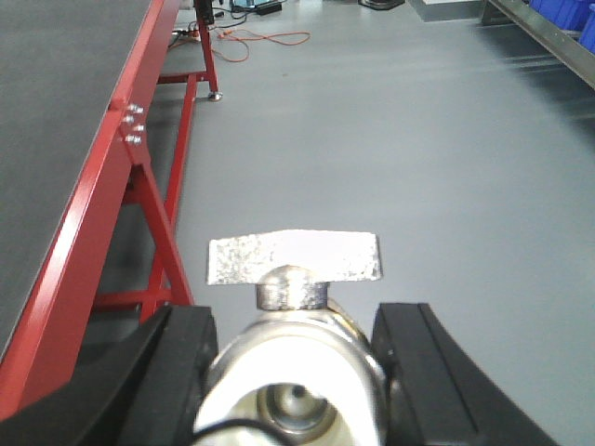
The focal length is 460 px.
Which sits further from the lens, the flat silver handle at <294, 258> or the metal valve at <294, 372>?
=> the flat silver handle
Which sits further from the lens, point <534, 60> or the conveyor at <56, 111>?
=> point <534, 60>
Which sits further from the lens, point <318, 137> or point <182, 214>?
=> point <318, 137>
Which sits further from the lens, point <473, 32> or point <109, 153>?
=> point <473, 32>
